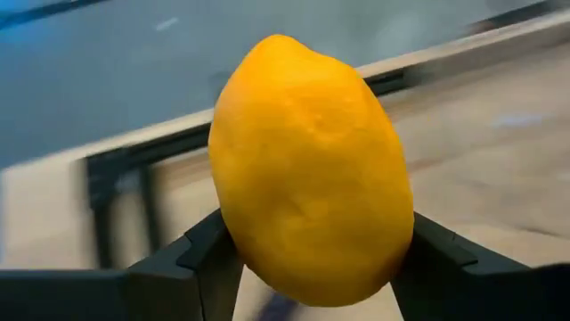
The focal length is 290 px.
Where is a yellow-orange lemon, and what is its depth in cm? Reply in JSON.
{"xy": [312, 169], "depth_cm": 6.8}
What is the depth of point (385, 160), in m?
0.071
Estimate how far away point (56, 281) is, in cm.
3.5
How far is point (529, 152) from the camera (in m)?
0.312
